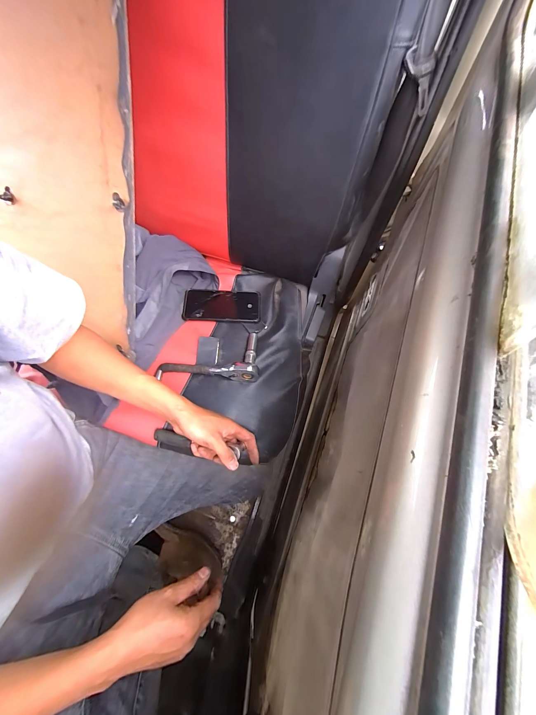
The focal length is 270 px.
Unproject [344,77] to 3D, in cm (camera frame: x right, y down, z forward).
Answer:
(9.9, -36.3, 35.4)

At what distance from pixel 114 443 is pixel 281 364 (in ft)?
1.122

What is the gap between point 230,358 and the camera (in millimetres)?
550

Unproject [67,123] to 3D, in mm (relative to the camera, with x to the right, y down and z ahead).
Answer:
(-273, -319, 374)

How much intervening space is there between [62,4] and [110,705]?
2.834ft

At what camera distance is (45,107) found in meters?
0.369

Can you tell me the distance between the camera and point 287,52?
0.347 m

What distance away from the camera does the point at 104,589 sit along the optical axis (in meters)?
0.399

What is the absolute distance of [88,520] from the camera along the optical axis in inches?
16.87

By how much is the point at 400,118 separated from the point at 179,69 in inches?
12.48

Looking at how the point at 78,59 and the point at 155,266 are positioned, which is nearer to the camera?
the point at 78,59

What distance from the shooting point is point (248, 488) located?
1.997 feet

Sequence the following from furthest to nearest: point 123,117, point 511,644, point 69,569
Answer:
point 69,569 > point 123,117 > point 511,644

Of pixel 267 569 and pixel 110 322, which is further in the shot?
pixel 267 569

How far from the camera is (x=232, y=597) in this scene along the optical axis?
2.164ft

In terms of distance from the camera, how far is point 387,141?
423mm

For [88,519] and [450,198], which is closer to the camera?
[450,198]

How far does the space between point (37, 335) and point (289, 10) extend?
470 mm

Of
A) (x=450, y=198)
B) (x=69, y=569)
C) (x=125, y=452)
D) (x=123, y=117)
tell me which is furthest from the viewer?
(x=125, y=452)

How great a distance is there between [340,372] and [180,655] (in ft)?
1.688

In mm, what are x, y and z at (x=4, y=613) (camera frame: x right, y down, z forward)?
(-315, 306, 327)

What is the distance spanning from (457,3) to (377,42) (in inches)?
3.81

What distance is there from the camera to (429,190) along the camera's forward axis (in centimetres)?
40.1
